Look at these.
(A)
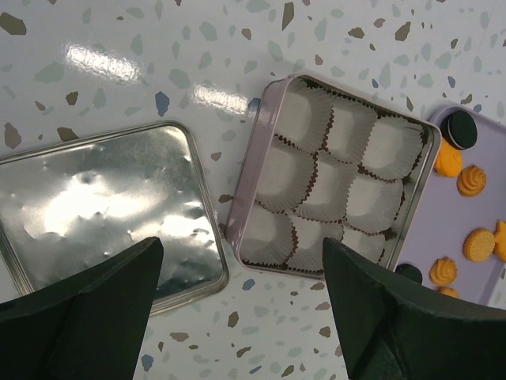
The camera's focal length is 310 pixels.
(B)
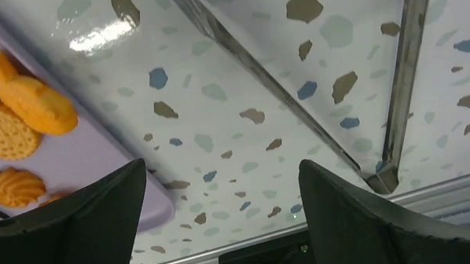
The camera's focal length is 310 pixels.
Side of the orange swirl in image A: right.
